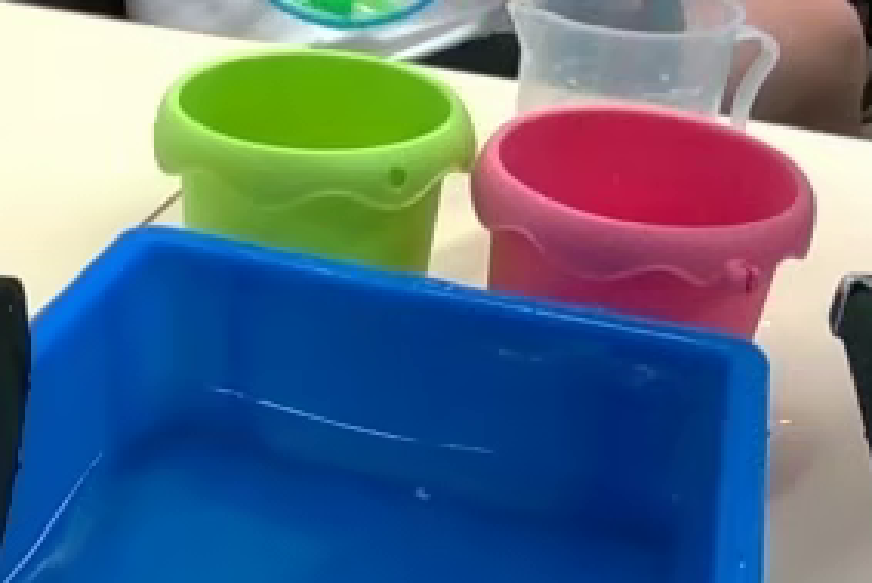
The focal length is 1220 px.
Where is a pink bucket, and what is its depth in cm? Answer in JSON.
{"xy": [574, 239], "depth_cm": 37.0}
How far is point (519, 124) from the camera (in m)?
0.433
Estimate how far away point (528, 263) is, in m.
0.389
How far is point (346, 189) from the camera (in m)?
0.396
